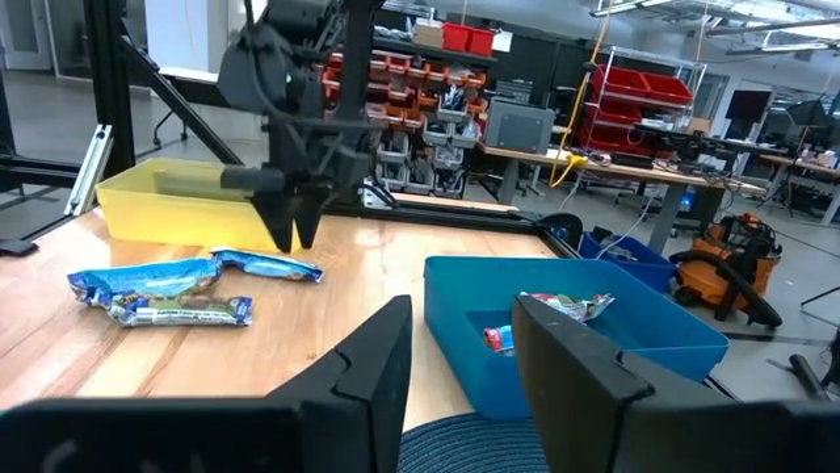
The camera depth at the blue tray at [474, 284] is 503 millimeters.
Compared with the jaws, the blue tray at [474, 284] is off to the right.
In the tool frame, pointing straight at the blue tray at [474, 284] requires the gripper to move down.
